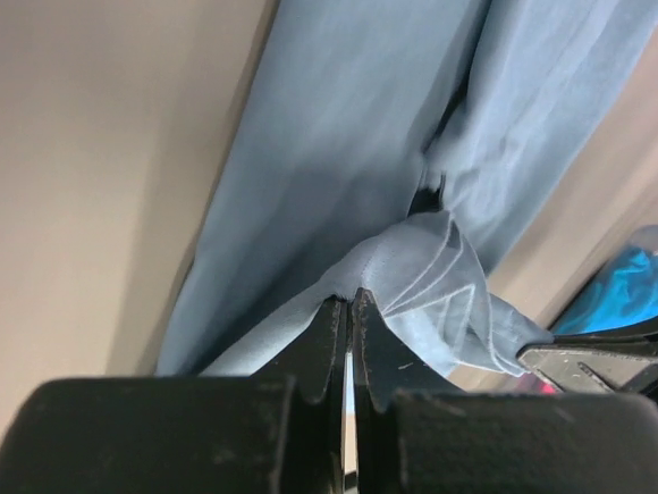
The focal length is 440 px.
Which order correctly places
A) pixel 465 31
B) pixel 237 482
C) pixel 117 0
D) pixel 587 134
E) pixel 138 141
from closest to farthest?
pixel 237 482
pixel 117 0
pixel 138 141
pixel 465 31
pixel 587 134

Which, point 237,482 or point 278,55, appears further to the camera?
point 278,55

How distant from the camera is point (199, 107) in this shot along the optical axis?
15.5 cm

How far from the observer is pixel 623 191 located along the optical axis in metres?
0.413

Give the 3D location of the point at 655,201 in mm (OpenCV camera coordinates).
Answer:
(369, -51, 480)

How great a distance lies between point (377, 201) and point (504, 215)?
118mm

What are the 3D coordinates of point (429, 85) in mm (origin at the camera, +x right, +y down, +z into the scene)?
(43, -69, 187)

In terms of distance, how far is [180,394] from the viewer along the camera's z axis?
0.112 ft

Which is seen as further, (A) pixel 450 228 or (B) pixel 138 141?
(A) pixel 450 228

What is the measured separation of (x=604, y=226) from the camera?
1.445 ft

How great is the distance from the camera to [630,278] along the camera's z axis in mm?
517

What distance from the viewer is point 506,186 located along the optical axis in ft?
0.880

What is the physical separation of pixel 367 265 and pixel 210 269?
0.247ft

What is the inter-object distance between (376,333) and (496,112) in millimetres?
160

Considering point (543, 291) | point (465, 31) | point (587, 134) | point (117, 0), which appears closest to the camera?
point (117, 0)

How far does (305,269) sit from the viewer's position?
0.722 feet

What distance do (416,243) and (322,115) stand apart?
64mm

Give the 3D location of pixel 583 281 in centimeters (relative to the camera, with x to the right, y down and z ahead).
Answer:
(30.6, 4.1, 51.6)

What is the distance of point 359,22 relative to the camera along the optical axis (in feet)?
0.506

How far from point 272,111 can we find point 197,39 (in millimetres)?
34

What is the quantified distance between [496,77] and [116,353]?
211mm

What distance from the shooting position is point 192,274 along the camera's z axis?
0.194m

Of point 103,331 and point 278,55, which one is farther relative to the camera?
point 103,331
